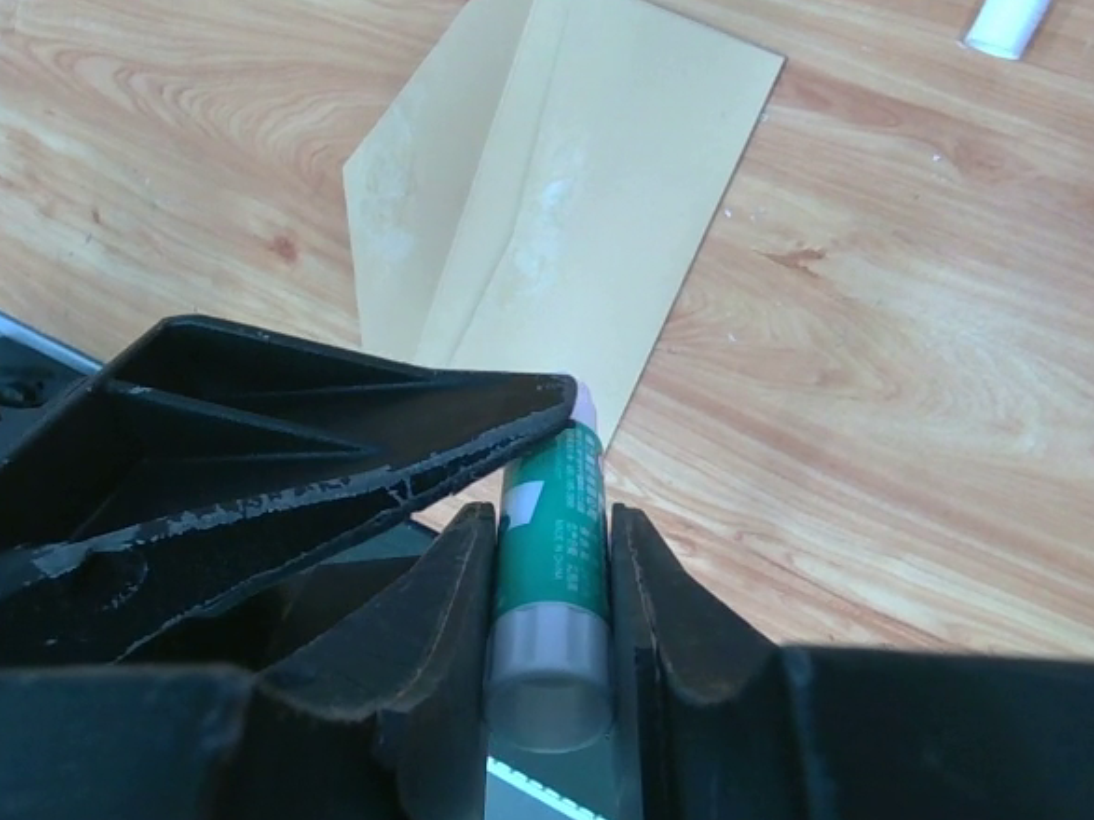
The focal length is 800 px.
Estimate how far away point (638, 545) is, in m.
0.118
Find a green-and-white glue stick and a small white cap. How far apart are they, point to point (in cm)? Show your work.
Green-and-white glue stick: pixel (548, 662), depth ≈ 10.4 cm
Small white cap: pixel (1003, 25), depth ≈ 28.1 cm
Difference across the image ≈ 23.7 cm
Depth difference = 28.1 − 10.4 = 17.7 cm
Distance = √(difference across the image² + depth difference²) = √(23.7² + 17.7²) = 29.6 cm
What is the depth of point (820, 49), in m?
0.315
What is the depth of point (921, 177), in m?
0.316
